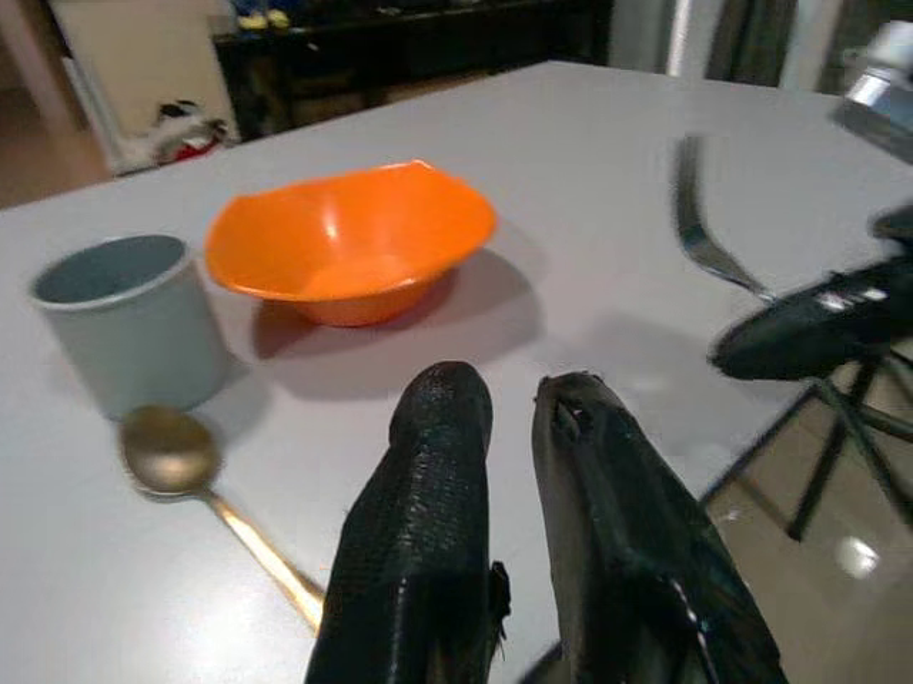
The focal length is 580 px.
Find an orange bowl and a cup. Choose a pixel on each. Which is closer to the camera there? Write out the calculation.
Orange bowl: at (353, 245), depth ≈ 44.0 cm
Cup: at (124, 307), depth ≈ 27.2 cm
Depths: 27.2 < 44.0
Answer: cup
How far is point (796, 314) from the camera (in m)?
0.200
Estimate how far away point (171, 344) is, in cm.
29.7
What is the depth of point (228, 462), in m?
0.293
